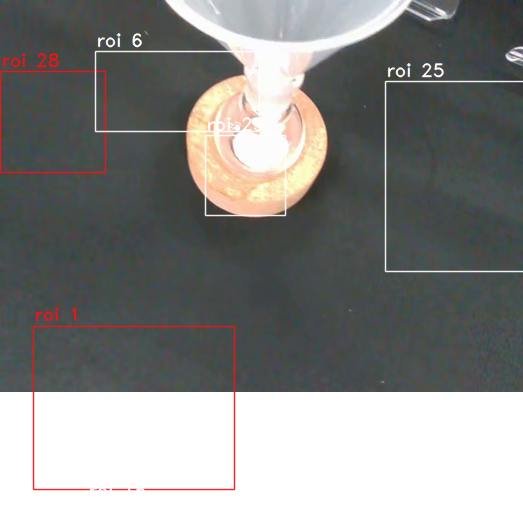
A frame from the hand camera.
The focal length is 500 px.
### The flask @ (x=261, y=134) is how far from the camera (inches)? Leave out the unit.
10.4

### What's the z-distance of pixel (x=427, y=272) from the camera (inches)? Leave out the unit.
11.7

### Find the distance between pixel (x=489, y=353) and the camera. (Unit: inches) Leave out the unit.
11.4

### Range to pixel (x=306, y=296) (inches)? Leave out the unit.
11.2

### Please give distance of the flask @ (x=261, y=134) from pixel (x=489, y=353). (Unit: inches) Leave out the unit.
7.1

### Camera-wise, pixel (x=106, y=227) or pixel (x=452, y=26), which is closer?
pixel (x=106, y=227)

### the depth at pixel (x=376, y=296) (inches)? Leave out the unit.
11.4

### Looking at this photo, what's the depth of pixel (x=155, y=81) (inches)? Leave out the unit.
12.3

